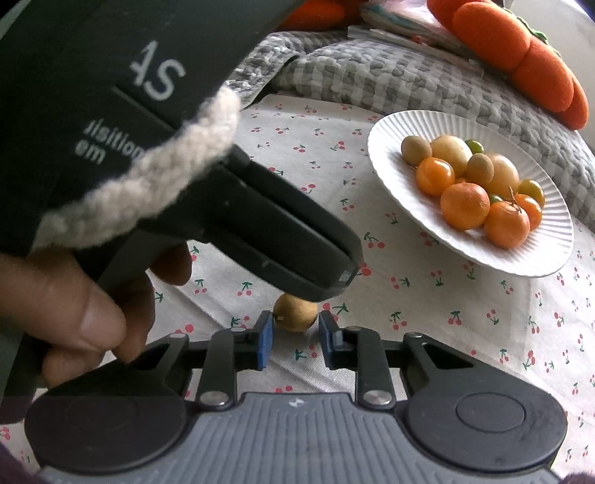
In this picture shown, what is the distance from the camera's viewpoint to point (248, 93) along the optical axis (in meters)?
0.310

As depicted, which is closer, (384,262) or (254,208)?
(254,208)

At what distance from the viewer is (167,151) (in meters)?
0.033

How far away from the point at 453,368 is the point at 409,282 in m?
0.119

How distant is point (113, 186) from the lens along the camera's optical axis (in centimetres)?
3.0

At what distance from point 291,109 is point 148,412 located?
14.16 inches

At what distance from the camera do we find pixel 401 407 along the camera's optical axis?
0.054 metres

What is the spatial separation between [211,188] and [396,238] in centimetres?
18.2

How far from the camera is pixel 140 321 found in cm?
7.7

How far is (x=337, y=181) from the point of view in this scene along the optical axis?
0.803 ft

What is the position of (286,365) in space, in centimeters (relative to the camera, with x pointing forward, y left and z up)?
(15.4, 0.5, -6.6)

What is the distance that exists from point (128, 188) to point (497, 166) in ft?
0.872

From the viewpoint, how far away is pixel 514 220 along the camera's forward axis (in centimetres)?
14.7

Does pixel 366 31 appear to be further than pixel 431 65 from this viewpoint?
Yes

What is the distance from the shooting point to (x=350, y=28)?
13.60 inches

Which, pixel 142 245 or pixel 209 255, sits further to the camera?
pixel 209 255

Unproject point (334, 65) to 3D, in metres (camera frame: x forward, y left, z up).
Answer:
(0.305, -0.052, 0.249)

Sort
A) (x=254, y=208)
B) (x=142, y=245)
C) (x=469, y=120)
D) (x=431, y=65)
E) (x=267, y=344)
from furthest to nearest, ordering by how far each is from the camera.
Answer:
(x=431, y=65)
(x=469, y=120)
(x=267, y=344)
(x=142, y=245)
(x=254, y=208)

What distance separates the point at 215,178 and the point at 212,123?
1.3 centimetres

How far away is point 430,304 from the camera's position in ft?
0.563

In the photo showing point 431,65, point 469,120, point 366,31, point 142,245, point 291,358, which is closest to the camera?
point 142,245

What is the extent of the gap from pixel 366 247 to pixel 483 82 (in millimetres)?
342

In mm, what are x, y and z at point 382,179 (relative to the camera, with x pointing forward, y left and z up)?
(178, -59, 50)
